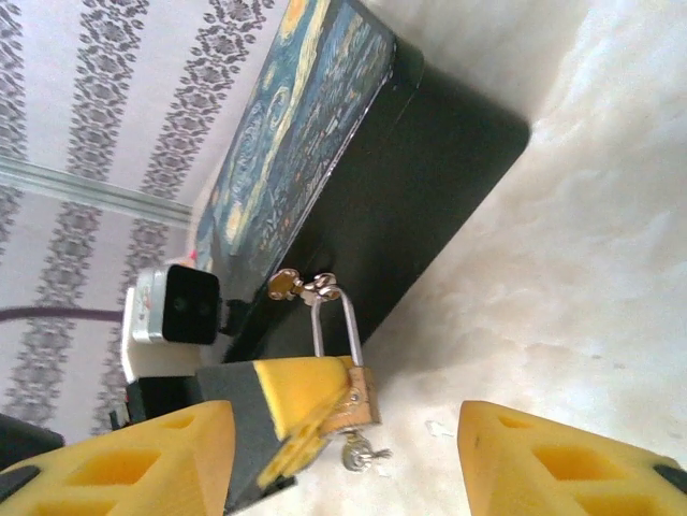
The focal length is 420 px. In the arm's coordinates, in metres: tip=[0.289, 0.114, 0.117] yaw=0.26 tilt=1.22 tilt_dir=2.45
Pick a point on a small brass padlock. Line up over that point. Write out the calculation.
Small brass padlock: at (362, 389)
Going straight down, the gripper lands at: (608, 430)
Gap right in the image ≈ -0.073 m
Gap up in the image ≈ 0.018 m
Image right, in the arm's axes = (cos(yaw), sin(yaw)) = (cos(0.26), sin(0.26)) = (0.966, 0.257)
Image up, in the arm's axes = (-sin(yaw), cos(yaw)) = (-0.257, 0.966)
Move = gap right × image right + gap up × image up = -0.073 × (0.966, 0.257) + 0.018 × (-0.257, 0.966) = (-0.075, -0.001) m
Goal = tip + move = (0.289, 0.114) + (-0.075, -0.001) = (0.214, 0.113) m
Distance to move = √((-0.075)² + (-0.001)²) = 0.075 m
Lined up before moving (within 0.02 m)? 0.075 ≥ 0.02, so no
